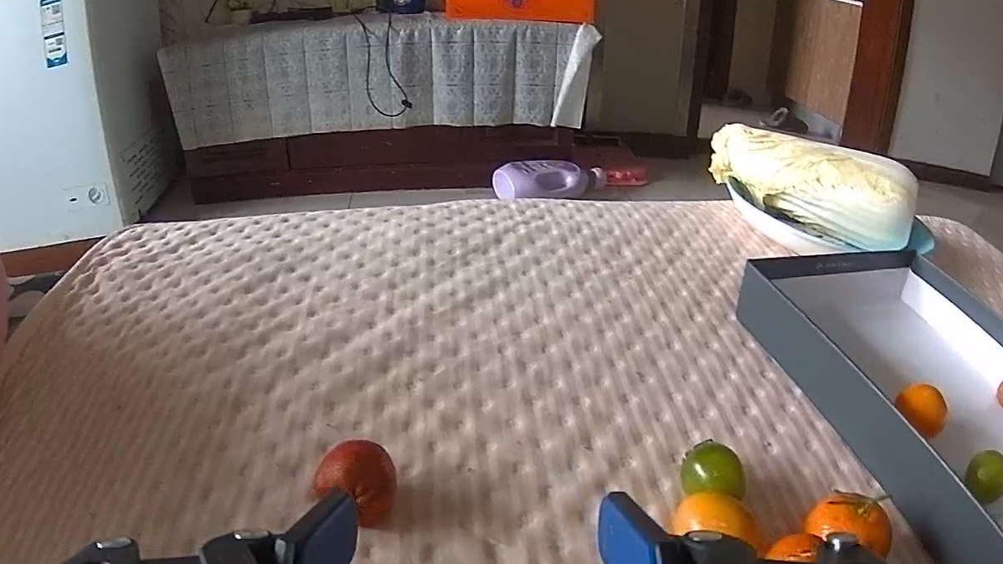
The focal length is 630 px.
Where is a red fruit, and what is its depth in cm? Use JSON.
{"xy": [357, 467], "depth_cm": 23.5}
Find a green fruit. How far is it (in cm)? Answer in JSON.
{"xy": [711, 467], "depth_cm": 24.3}
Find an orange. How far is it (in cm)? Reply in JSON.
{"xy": [920, 402], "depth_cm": 26.2}
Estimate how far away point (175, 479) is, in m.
0.258
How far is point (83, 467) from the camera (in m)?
0.258
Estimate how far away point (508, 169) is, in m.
1.629
